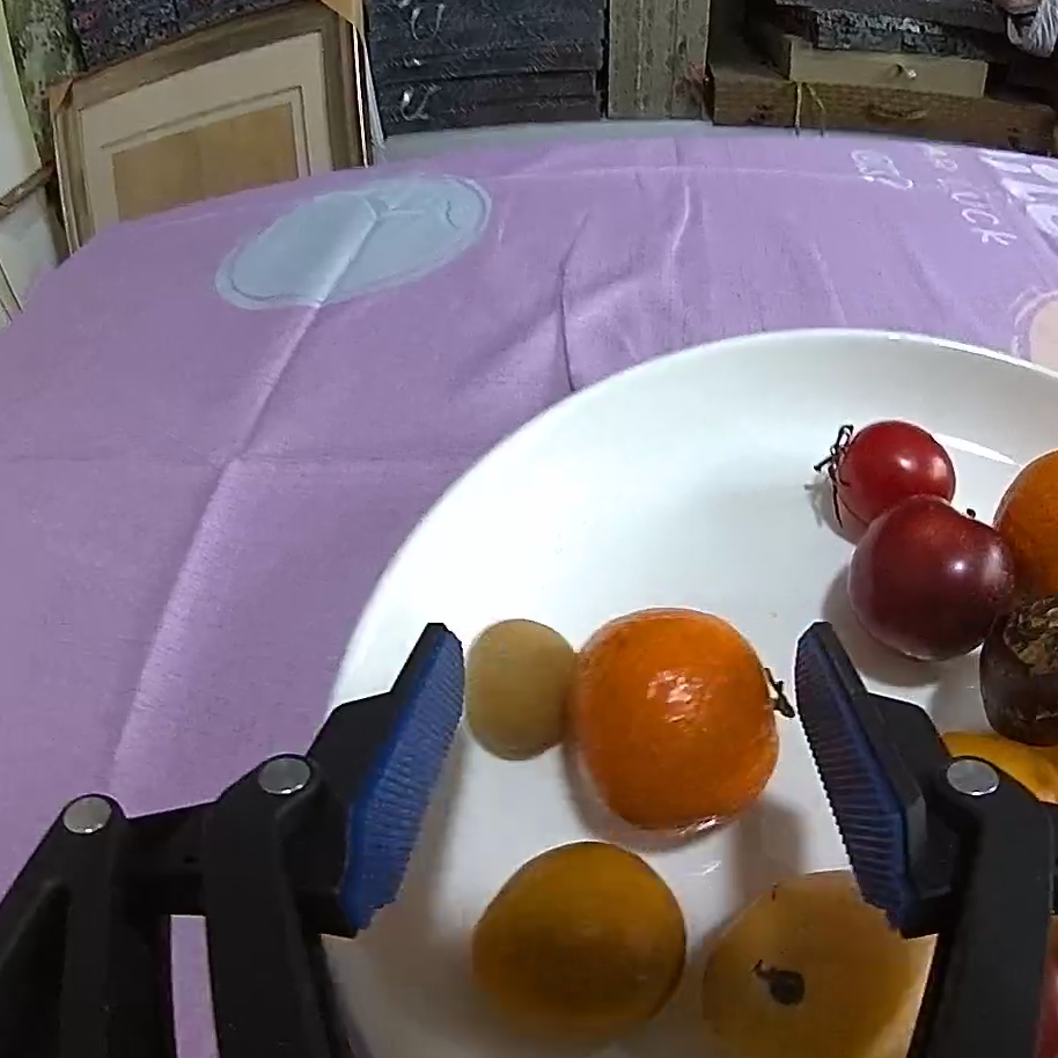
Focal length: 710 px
An arrow drawn on the photo from the small tan fruit at (x=518, y=688) to the cherry tomato at (x=895, y=467) points which way horizontally, right or left?

right

Which arrow key, left or right, moves a cursor on this image from the cherry tomato at (x=895, y=467) toward the mandarin at (x=671, y=717)?

left

Which side of the image centre is crowded by the plum, right or left?

right

If the plum were shoved straight toward the small tan fruit at (x=518, y=688), which way would it slide in the camera's view, left or right?

left

In a top-to-bottom list of what's in the photo, would the small tan fruit at (x=518, y=688) be placed ahead of the cherry tomato at (x=895, y=467)?

no

